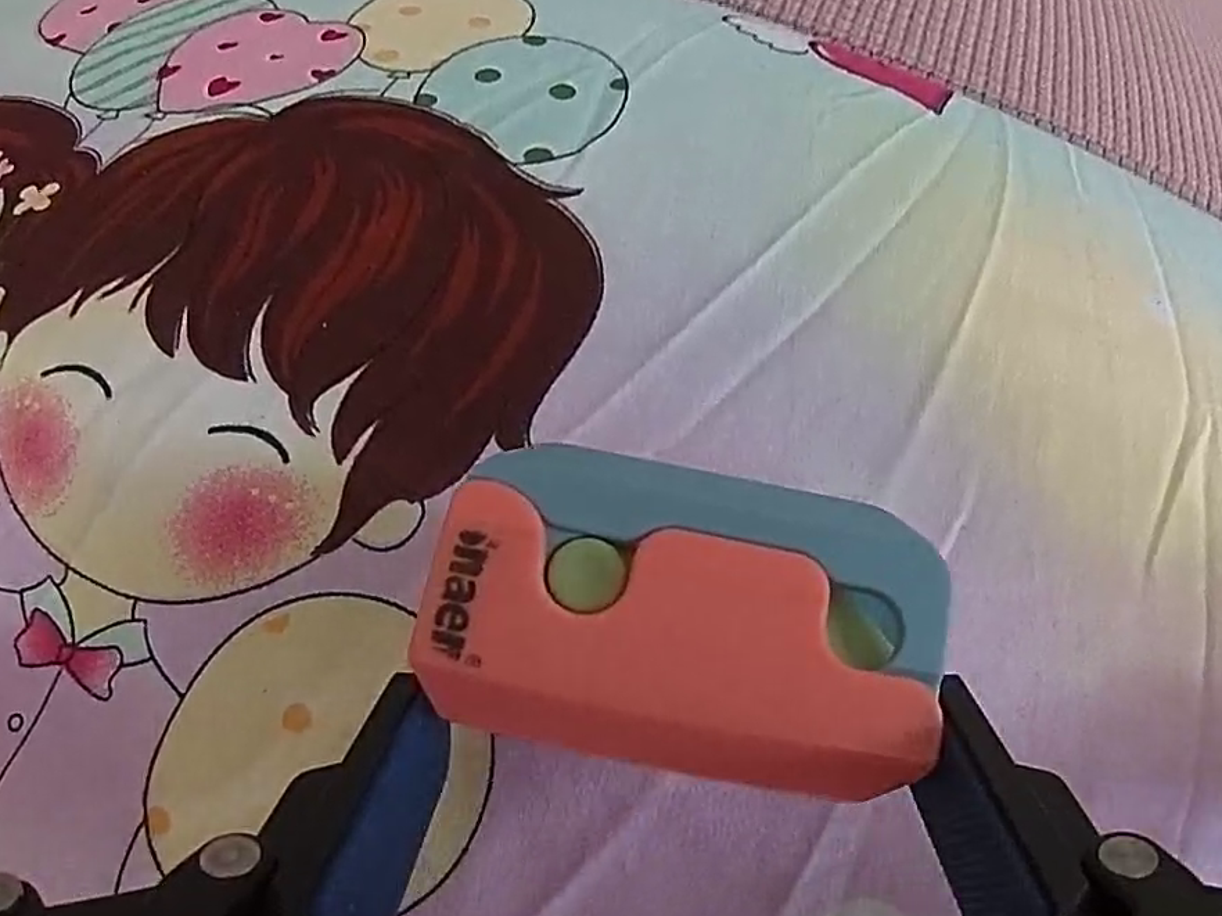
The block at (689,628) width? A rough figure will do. Measured across, the block at (689,628) comes to 4cm.
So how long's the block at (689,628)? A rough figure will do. The longest side of the block at (689,628) is approximately 7cm.
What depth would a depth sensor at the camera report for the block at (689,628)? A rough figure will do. The range from the camera to the block at (689,628) is 10cm.
